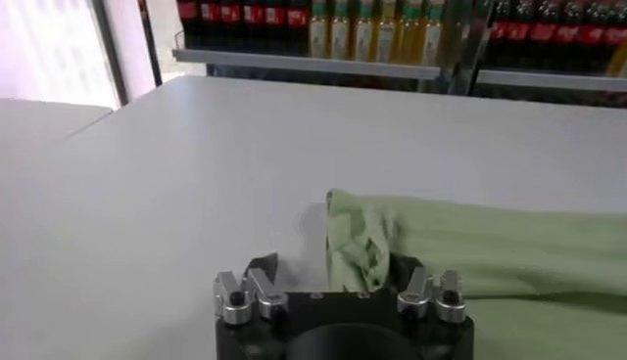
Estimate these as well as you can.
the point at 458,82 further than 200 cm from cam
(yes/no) no
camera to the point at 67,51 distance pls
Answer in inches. ~67.8 in
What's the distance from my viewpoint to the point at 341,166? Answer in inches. ~14.3 in
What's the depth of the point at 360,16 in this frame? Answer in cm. ~99.7 cm
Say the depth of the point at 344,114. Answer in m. ~0.484 m
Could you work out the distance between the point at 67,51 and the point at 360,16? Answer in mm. ~1665 mm
